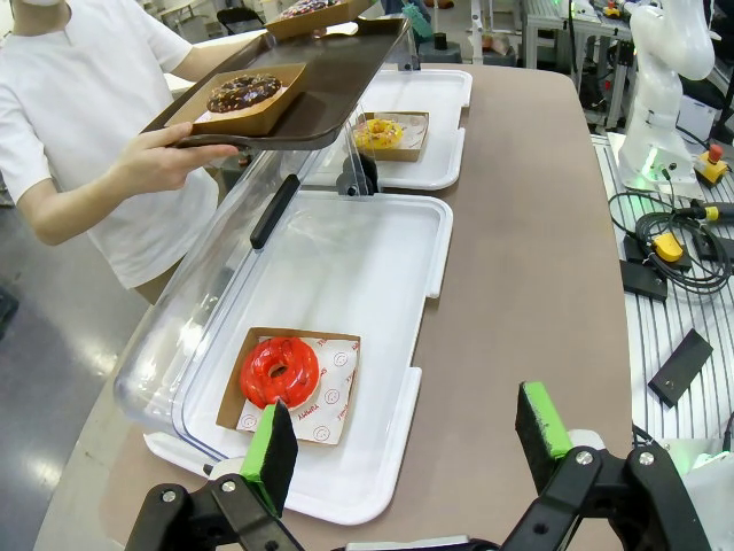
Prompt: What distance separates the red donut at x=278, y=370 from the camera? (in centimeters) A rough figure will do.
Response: 46 centimeters.

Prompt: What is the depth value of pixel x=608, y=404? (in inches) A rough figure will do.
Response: 16 inches.

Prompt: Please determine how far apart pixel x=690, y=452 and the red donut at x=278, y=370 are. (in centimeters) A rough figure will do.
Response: 60 centimeters.

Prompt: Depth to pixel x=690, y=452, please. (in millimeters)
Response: 438 millimeters.

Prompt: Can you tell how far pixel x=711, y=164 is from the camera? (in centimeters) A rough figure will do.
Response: 75 centimeters.

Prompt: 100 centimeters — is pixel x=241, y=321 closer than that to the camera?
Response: Yes.

